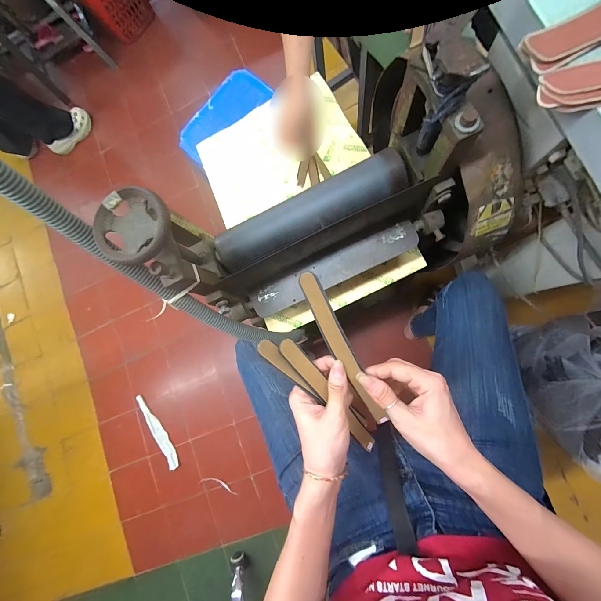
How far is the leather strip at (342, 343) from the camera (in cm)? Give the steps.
Opposite edges: (303, 273), (379, 424)
Actual span ≈ 18.4 cm
Span in the image = sqrt((379 - 303)^2 + (424 - 273)^2) = 169 px
Focal length ≈ 270 px
Distance = focal length * actual span / span in the image = 270 * 18.4 / 169 = 29.4 cm
